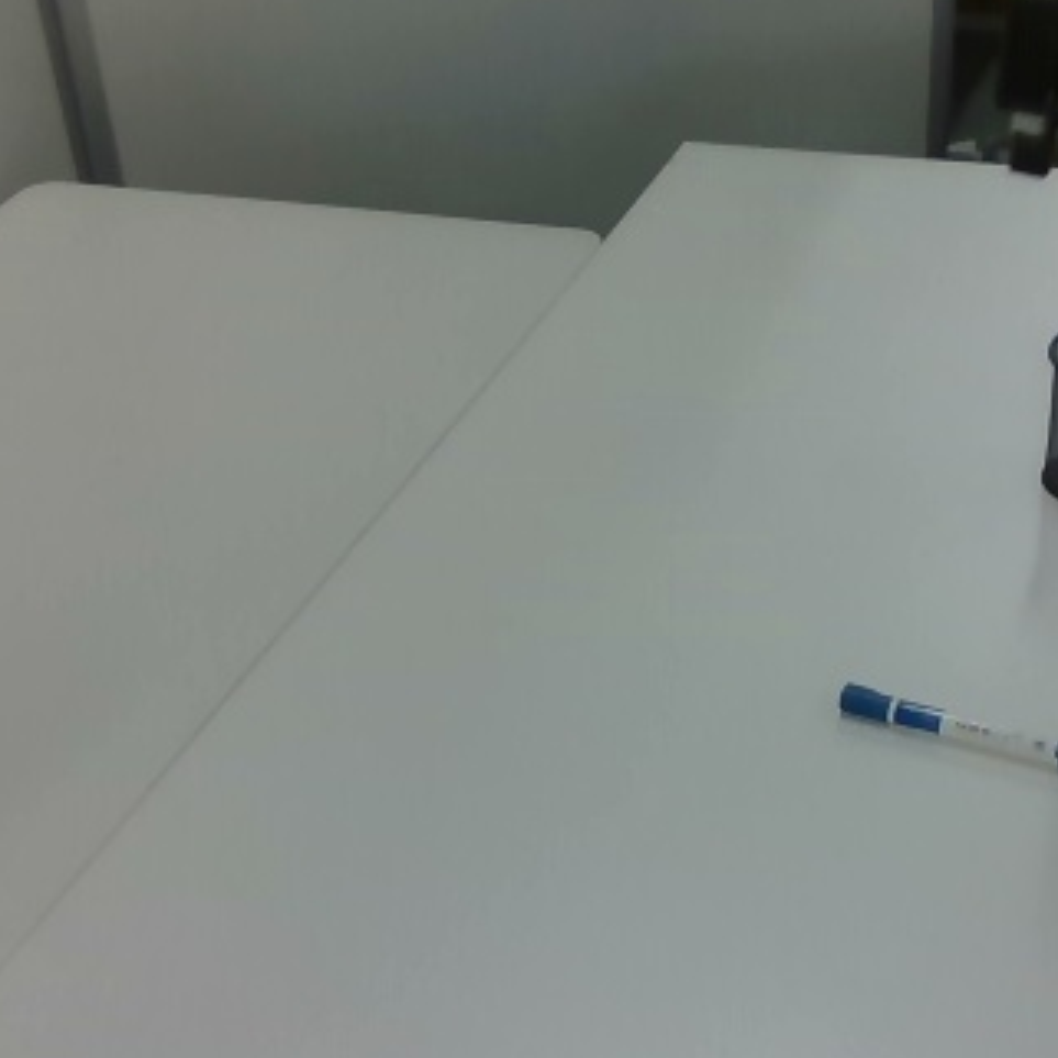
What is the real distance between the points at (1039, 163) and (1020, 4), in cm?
8.9
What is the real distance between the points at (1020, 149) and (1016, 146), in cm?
0.2
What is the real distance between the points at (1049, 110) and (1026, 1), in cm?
6.0
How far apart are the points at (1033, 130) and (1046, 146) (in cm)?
1.3
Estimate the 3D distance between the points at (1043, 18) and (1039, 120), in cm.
5.8
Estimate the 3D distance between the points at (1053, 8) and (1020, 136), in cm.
7.5
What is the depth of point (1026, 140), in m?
1.060
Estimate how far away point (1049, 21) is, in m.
1.007
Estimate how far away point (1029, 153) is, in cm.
106.3
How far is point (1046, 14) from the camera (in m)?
1.007
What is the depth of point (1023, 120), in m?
1.056
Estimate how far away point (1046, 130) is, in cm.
105.8
